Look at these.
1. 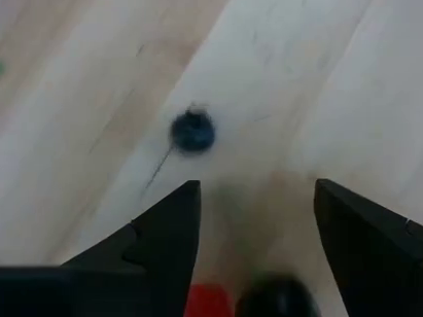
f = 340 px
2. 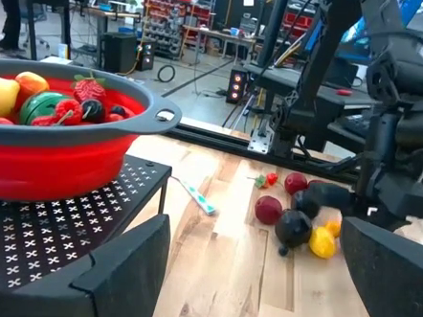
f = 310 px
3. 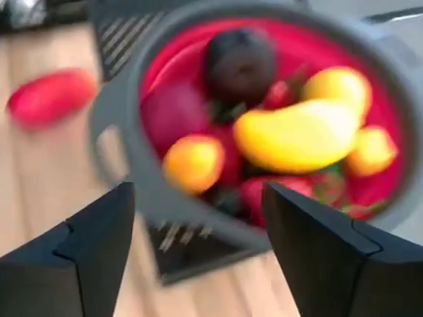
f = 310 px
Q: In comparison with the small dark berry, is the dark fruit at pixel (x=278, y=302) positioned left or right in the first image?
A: right
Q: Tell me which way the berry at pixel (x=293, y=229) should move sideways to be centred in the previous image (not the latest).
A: left
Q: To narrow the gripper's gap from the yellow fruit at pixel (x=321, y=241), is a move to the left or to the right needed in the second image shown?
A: right
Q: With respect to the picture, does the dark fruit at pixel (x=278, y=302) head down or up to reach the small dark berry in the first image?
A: up
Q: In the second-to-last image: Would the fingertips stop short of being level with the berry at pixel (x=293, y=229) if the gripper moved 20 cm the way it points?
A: yes
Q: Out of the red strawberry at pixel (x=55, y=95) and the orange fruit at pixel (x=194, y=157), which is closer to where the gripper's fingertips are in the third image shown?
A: orange fruit
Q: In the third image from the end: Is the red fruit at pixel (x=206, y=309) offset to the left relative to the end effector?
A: yes
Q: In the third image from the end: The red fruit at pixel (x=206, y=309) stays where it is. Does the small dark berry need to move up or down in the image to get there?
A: down
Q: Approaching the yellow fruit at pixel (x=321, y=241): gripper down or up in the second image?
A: down
